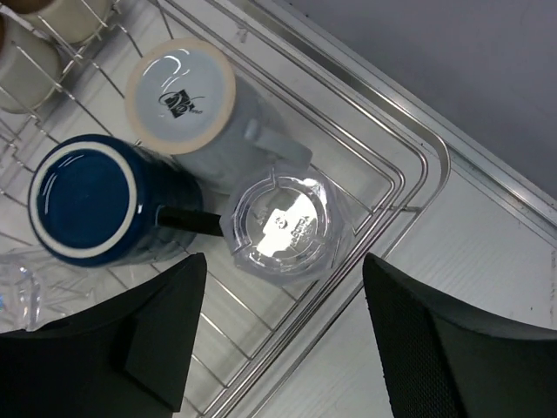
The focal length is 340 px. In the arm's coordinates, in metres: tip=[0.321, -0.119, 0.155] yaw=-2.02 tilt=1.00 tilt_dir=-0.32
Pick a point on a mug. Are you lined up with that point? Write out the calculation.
Mug: pixel (194, 112)
Where the gripper would land, going straight down: (294, 255)
Gap right in the picture ≈ -0.055 m
Gap up in the picture ≈ 0.079 m
Picture right, in the arm's axes = (cos(yaw), sin(yaw)) = (cos(-2.02), sin(-2.02)) = (-0.434, -0.901)
Picture up, in the arm's axes = (-sin(yaw), cos(yaw)) = (0.901, -0.434)
Move = gap right · picture right + gap up · picture up = -0.055 · (-0.434, -0.901) + 0.079 · (0.901, -0.434) = (0.095, 0.015) m
Target = tip + move = (0.321, -0.119) + (0.095, 0.015) = (0.416, -0.104) m
Length of the move = √(0.095² + 0.015²) = 0.096 m
Lined up (within 0.02 m)? 0.096 ≥ 0.02, so no
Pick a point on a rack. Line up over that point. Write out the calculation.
Rack: pixel (392, 171)
Where the gripper would land, going straight down: (294, 255)
Gap right in the picture ≈ 0.063 m
Gap up in the picture ≈ 0.068 m
Picture right, in the arm's axes = (cos(yaw), sin(yaw)) = (cos(-2.02), sin(-2.02)) = (-0.434, -0.901)
Picture up, in the arm's axes = (-sin(yaw), cos(yaw)) = (0.901, -0.434)
Move = gap right · picture right + gap up · picture up = 0.063 · (-0.434, -0.901) + 0.068 · (0.901, -0.434) = (0.034, -0.086) m
Target = tip + move = (0.321, -0.119) + (0.034, -0.086) = (0.355, -0.205) m
Length of the move = √(0.034² + (-0.086)²) = 0.092 m
Already lined up (within 0.02 m)? 0.092 ≥ 0.02, so no
